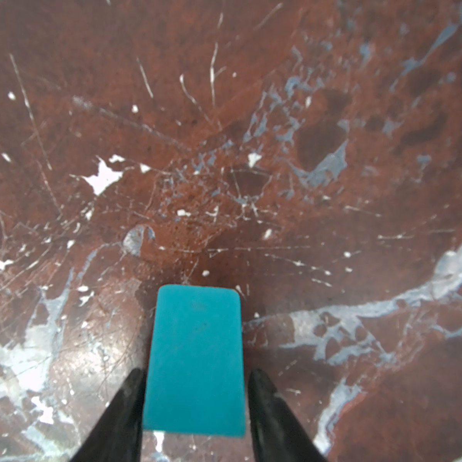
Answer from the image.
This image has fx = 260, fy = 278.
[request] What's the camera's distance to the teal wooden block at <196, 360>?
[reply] about 81 mm
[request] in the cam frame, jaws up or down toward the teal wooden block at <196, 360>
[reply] up
